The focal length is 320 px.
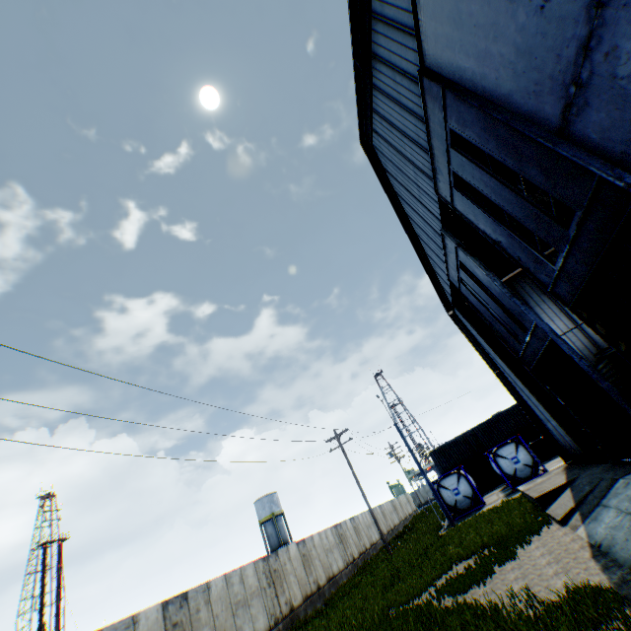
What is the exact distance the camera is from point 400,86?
33.1 ft

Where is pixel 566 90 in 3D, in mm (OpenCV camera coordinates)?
(4222, -3791, 5309)

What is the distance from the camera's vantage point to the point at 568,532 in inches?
405

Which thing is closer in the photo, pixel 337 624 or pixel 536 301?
pixel 337 624

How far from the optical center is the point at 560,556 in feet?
29.1

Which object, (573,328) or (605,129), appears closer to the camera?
(605,129)

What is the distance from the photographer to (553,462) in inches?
1057

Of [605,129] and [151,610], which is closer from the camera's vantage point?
[605,129]

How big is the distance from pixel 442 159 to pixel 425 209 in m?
4.85

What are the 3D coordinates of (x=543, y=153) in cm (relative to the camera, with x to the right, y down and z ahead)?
(459, -326, 634)

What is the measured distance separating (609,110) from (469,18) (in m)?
3.31

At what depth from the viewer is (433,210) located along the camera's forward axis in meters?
14.1

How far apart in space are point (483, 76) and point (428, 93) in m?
2.20

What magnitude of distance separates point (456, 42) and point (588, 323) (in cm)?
766

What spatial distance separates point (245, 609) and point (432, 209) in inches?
809

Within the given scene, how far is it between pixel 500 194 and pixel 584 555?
9696 mm

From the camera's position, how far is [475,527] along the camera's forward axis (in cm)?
1591

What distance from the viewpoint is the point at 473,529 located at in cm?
1569

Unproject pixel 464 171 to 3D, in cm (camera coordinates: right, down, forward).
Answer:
(445, -430, 940)

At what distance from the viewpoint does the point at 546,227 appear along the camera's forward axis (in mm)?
7633

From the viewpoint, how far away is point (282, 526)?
5022cm

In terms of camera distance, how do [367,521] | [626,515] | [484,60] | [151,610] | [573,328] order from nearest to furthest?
[484,60] < [626,515] < [151,610] < [573,328] < [367,521]

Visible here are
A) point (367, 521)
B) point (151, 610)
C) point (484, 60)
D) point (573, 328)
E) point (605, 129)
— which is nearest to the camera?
point (605, 129)
